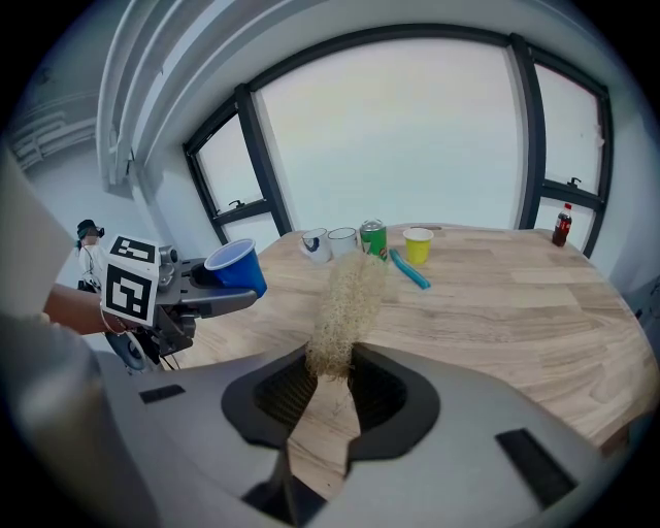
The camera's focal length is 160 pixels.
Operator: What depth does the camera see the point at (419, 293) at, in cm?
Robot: 30 centimetres.
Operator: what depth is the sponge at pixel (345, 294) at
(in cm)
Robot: 10 centimetres.
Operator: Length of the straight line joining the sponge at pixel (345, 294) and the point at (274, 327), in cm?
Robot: 27 centimetres.
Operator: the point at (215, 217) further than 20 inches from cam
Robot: Yes.
